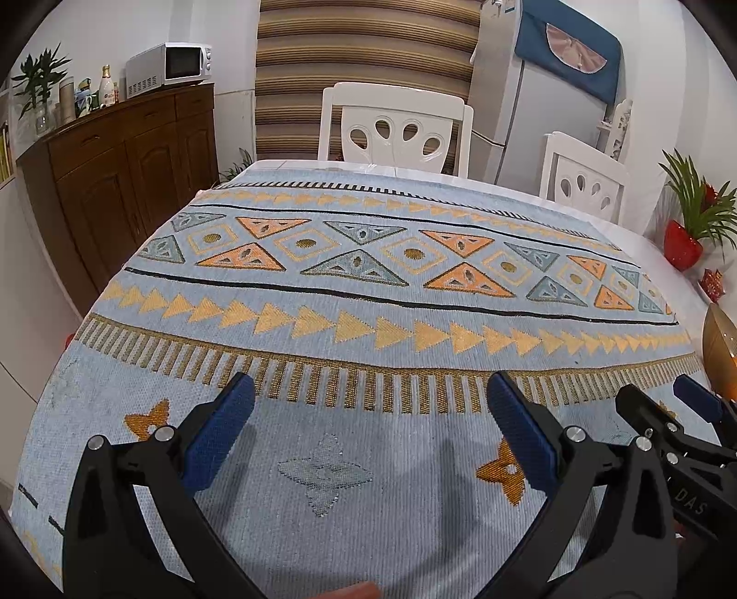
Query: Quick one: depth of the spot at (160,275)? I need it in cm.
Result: 20.1 centimetres
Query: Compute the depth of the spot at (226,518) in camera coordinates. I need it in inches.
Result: 3.5 inches
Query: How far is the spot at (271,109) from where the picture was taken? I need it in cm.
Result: 141.4 centimetres
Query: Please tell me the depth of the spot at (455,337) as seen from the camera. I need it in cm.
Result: 19.2 centimetres
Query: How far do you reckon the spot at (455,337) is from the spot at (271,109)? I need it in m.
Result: 1.817 metres
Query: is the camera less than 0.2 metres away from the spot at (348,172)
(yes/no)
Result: no
